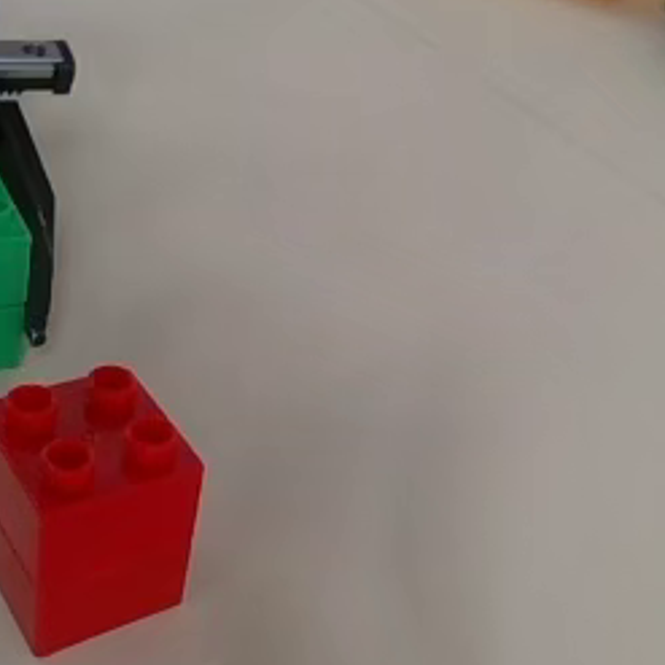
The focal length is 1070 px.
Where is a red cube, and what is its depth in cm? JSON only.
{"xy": [84, 475], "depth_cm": 18.0}
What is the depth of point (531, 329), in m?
0.317
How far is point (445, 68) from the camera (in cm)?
48.9
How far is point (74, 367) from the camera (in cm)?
26.6
